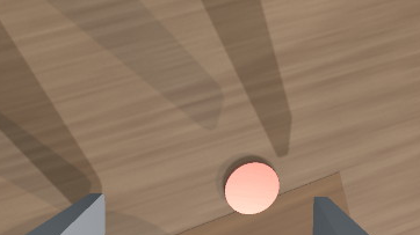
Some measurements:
Operator: camera to the coin at (250,186) distance pls
Measure in inches. A rough figure will do.
Robot: I'd estimate 7 inches.
Operator: To grab the coin at (250,186), do I steer left or right?
Robot: That's right.
